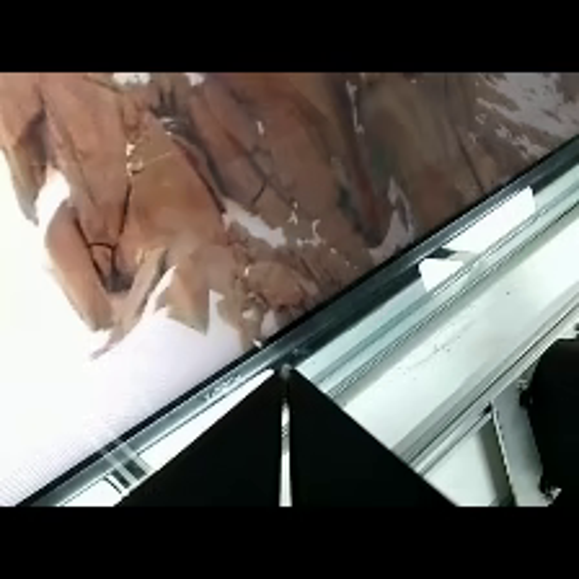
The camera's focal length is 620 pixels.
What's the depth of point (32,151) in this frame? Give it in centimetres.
It's 32.5 centimetres away.
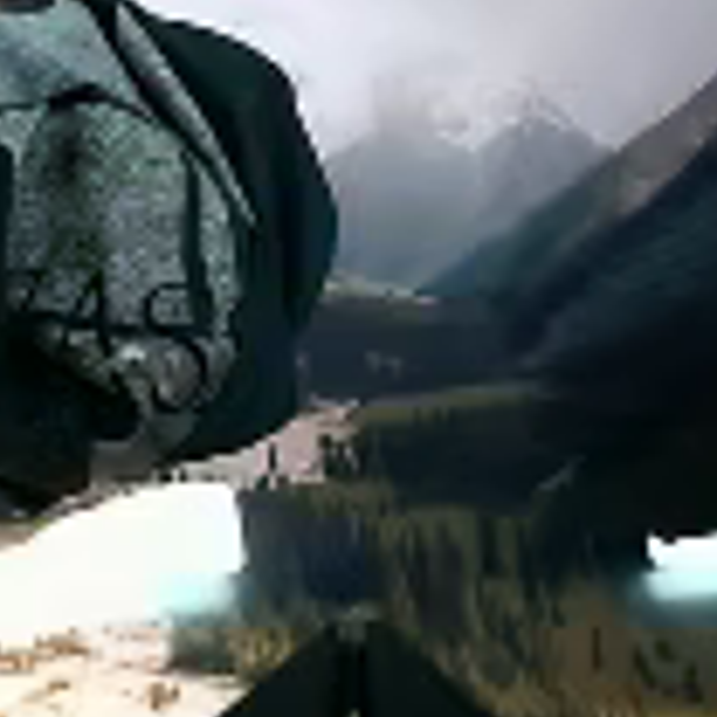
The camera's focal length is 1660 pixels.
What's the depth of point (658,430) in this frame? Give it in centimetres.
It's 86.2 centimetres away.
